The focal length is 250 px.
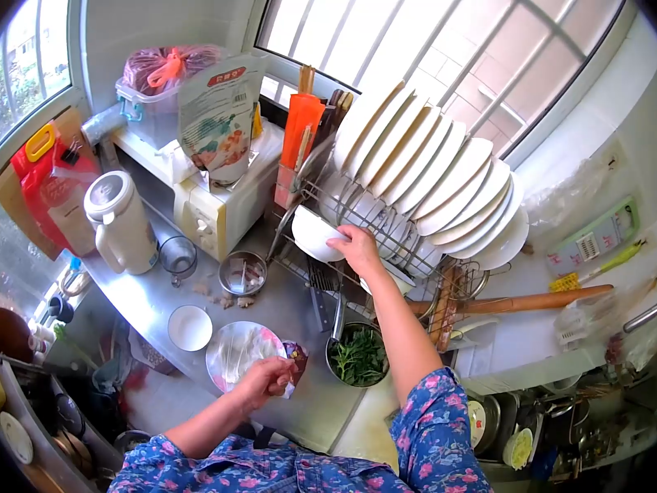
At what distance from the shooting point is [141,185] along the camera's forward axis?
26.38 inches

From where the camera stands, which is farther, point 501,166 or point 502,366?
point 502,366

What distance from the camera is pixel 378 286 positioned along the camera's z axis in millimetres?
393

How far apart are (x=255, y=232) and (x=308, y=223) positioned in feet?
0.970

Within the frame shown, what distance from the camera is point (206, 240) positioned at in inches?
22.46

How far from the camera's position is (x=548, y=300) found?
0.447 meters

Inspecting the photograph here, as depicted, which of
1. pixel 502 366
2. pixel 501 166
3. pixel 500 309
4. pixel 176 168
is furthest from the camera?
pixel 502 366

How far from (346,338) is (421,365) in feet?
1.034

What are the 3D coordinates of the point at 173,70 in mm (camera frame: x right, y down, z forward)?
(-311, -348, 338)

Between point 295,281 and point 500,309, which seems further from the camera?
point 295,281

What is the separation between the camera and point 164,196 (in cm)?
65.8

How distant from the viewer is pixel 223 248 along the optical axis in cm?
59.0

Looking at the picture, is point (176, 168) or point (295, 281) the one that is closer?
point (176, 168)

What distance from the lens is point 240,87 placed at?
1.132 feet

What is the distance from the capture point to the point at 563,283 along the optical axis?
41.7 centimetres

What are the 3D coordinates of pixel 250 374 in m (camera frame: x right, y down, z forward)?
(-0.132, 0.217, 0.374)

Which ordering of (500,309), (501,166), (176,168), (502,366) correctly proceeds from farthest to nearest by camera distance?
(502,366) → (500,309) → (176,168) → (501,166)

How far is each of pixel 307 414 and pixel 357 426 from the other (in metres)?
0.142

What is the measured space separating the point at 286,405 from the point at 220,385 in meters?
0.225

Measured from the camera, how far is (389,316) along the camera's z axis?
14.41 inches

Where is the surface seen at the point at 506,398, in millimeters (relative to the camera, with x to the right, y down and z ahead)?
(809, 704, 774)

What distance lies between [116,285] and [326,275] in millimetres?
671

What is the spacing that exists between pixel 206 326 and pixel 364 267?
1.343 feet
